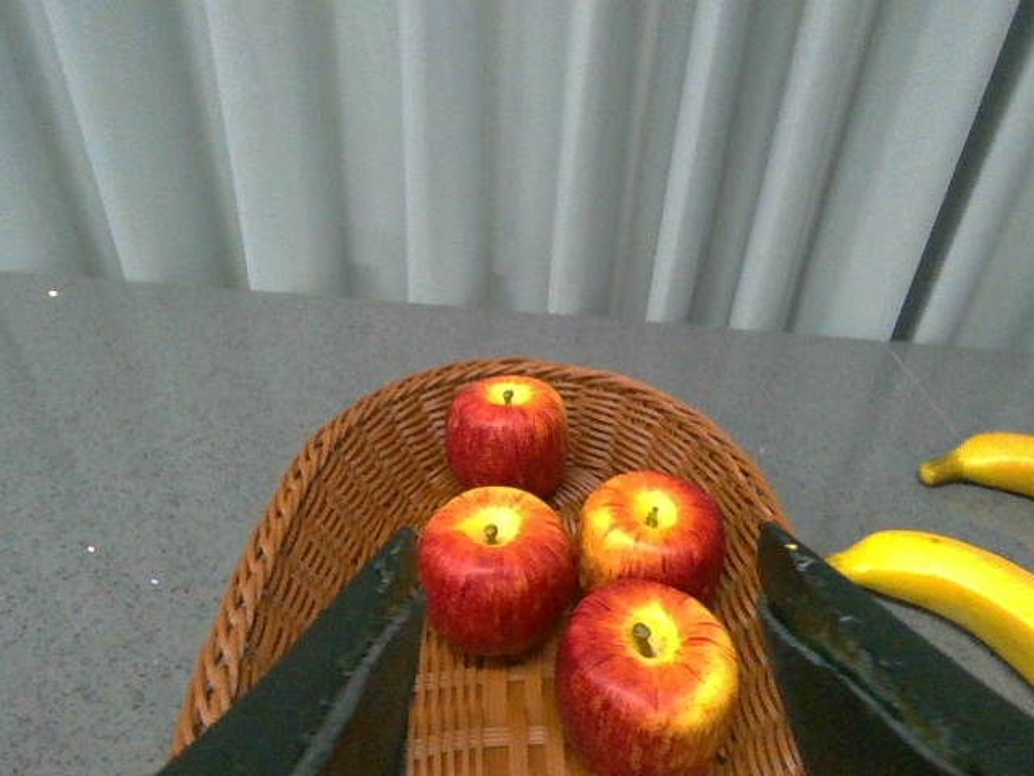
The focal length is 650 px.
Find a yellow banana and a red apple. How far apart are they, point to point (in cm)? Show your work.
Yellow banana: pixel (934, 573), depth ≈ 33.0 cm
Red apple: pixel (504, 421), depth ≈ 33.6 cm
Offset in the image plane ≈ 23.5 cm
Depth offset = 33.6 - 33.0 = 0.6 cm
Distance = √(offset in the image plane² + depth offset²) = √(23.5² + 0.6²) = 23.5 cm
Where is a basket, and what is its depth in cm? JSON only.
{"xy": [372, 476], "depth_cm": 36.2}
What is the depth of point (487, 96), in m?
0.57
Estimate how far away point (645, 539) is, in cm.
27.5
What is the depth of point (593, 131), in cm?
55.6
